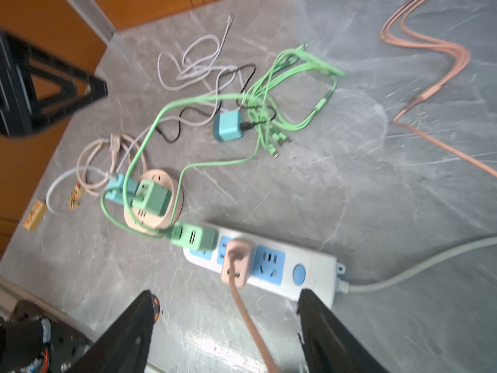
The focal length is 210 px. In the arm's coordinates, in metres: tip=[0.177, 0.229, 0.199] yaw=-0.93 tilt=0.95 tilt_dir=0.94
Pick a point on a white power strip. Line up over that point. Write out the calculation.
White power strip: at (290, 268)
Going straight down, the gripper lands at: (280, 287)
Gap right in the picture ~ 0.013 m
Gap up in the picture ~ 0.018 m
Picture right, in the arm's axes = (cos(yaw), sin(yaw)) = (cos(-0.93), sin(-0.93)) = (0.598, -0.802)
Picture up, in the arm's axes = (-sin(yaw), cos(yaw)) = (0.802, 0.598)
Move = gap right * picture right + gap up * picture up = 0.013 * (0.598, -0.802) + 0.018 * (0.802, 0.598) = (0.022, 0.000) m
New position = tip + move = (0.177, 0.229) + (0.022, 0.000) = (0.199, 0.229) m
Length of the move = sqrt(0.022**2 + 0.000**2) = 0.022 m
Lined up before the move (within 0.02 m)? 0.022 >= 0.02, so no
